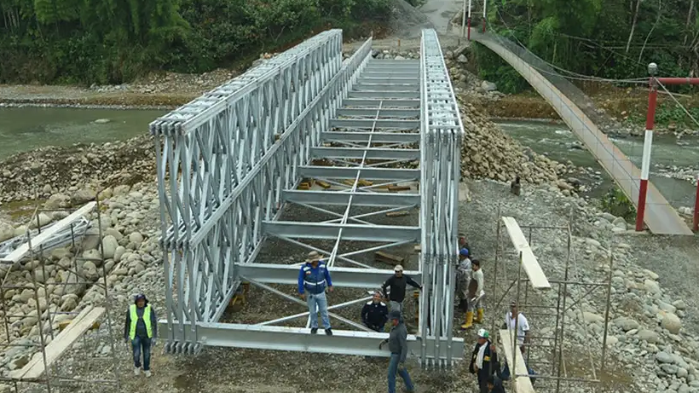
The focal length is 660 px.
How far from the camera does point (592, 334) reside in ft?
33.0

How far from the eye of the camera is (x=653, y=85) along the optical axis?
14289 mm

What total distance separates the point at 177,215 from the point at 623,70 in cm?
3179

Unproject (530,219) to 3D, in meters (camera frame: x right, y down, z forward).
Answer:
(4.29, 0.54, 15.61)

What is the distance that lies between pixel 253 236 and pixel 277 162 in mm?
1976

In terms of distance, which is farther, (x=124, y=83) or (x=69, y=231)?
(x=124, y=83)

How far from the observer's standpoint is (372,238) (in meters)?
12.1

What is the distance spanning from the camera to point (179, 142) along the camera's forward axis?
26.2 ft

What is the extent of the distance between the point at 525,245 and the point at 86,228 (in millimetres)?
10161

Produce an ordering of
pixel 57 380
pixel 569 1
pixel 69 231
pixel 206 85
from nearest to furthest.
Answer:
pixel 57 380 < pixel 69 231 < pixel 569 1 < pixel 206 85

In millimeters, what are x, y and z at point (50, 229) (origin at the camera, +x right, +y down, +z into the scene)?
(-4085, 453, 9050)

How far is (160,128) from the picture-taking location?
790cm

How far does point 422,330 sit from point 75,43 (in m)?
38.7

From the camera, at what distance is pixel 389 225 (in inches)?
522

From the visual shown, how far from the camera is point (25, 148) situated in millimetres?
27253

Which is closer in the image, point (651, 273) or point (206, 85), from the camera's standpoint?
point (651, 273)

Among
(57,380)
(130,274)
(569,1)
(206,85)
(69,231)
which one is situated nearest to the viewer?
(57,380)

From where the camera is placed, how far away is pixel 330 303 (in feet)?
35.7

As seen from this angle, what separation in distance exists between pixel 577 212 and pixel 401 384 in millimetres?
10041

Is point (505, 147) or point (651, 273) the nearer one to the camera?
point (651, 273)

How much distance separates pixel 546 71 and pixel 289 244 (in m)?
15.5

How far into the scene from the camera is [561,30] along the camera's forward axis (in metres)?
33.2

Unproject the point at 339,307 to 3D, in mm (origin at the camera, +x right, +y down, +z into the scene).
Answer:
(-149, 1681, 10059)
